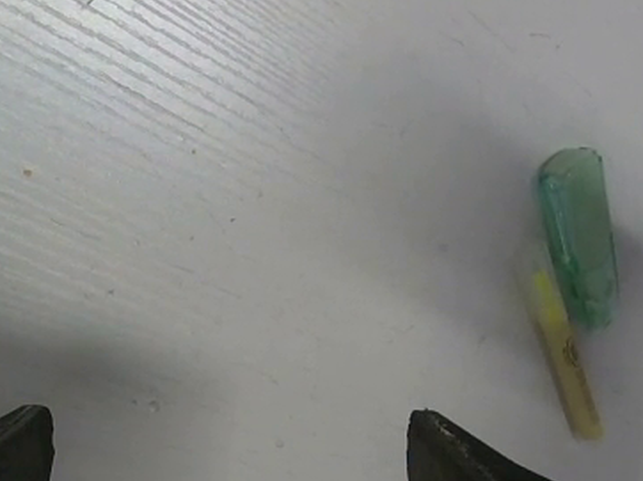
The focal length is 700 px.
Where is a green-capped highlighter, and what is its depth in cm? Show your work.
Location: (571, 180)
Endpoints: (547, 243), (611, 234)
Size in pixels = √((611 − 547)² + (243 − 234)²) = 65 px
Physical size ≈ 2.7 cm
Depth = focal length × physical size / size in pixels = 700 × 2.7 / 65 = 29.1 cm
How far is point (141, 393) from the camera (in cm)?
23.1
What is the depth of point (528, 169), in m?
0.271
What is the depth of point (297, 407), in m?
0.261
